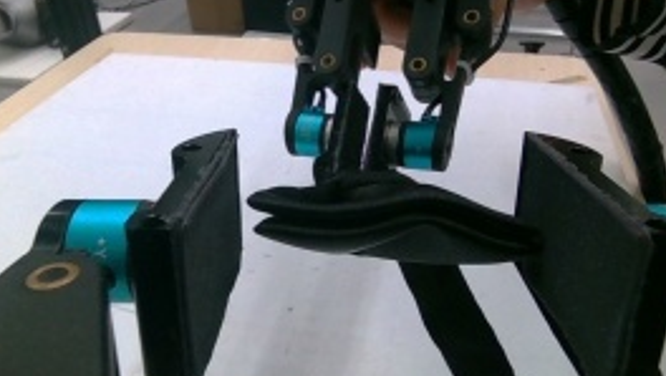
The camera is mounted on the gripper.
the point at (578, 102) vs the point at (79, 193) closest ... point at (79, 193)
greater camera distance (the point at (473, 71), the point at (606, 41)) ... point at (606, 41)
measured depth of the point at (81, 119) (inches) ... 18.7
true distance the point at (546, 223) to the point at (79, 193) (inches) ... 14.5
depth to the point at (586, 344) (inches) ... 3.2
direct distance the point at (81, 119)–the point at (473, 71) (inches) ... 15.8
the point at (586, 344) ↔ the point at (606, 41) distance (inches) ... 8.6
